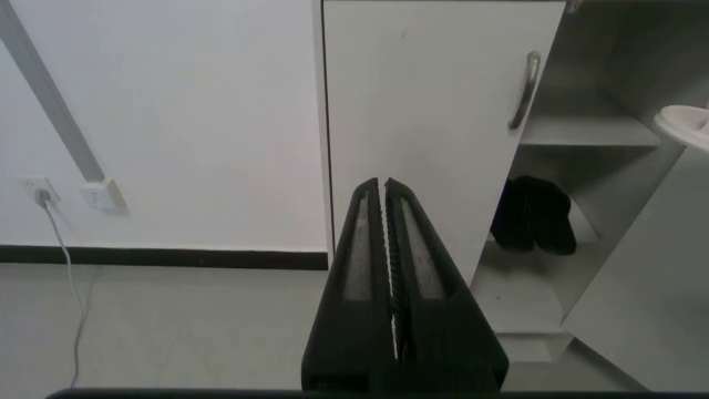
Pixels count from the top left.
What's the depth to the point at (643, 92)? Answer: roughly 52.0 centimeters
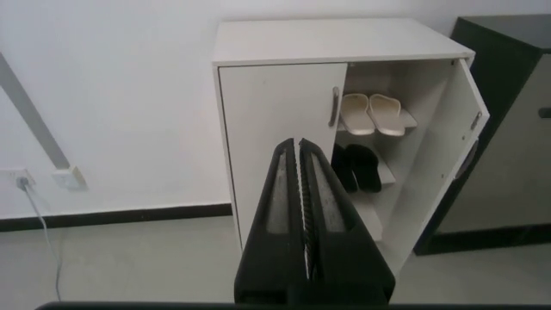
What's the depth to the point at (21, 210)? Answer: roughly 96.8 centimeters
